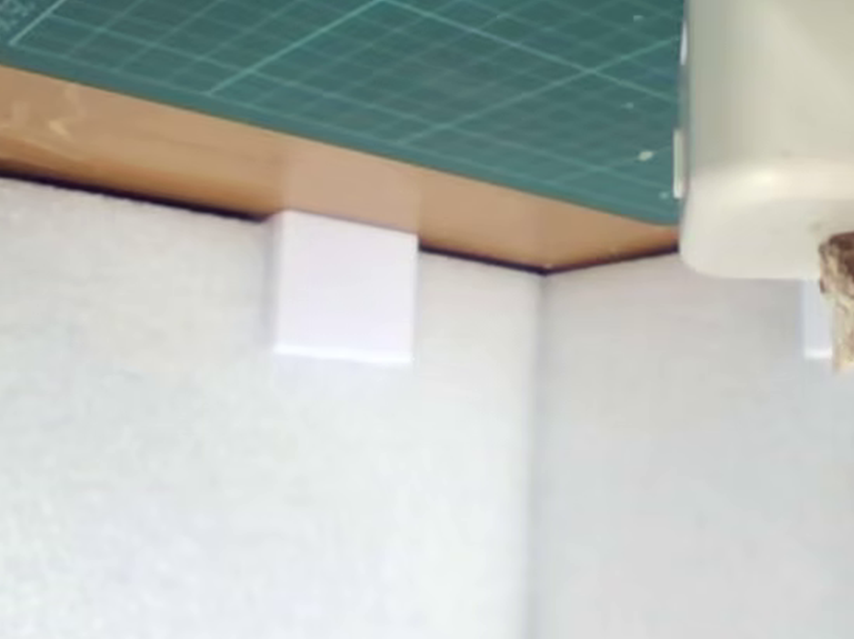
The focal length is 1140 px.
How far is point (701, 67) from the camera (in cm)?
25.0
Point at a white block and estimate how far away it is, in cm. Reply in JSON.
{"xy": [340, 262], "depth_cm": 54.5}
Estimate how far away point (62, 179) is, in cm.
48.9
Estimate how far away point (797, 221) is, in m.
0.259
